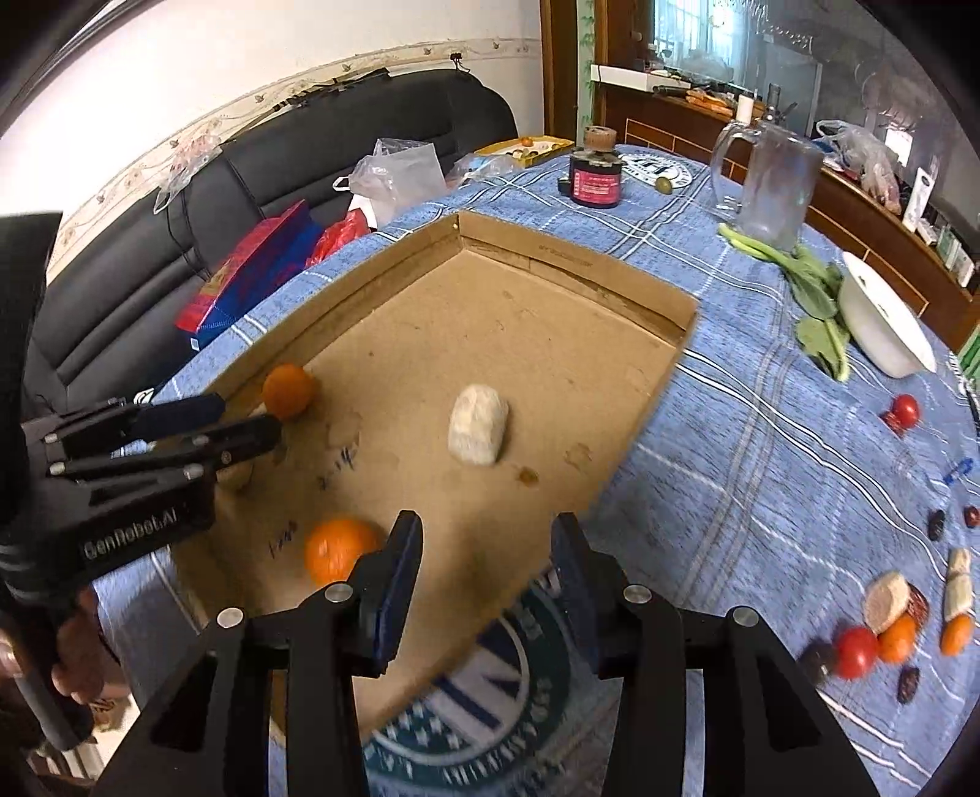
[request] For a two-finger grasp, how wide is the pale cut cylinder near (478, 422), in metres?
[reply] 0.025 metres
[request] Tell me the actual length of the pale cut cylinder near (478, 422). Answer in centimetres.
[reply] 3.7 centimetres
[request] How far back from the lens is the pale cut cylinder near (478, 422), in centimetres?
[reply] 16.9 centimetres
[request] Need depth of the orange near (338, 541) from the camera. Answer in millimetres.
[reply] 142 millimetres
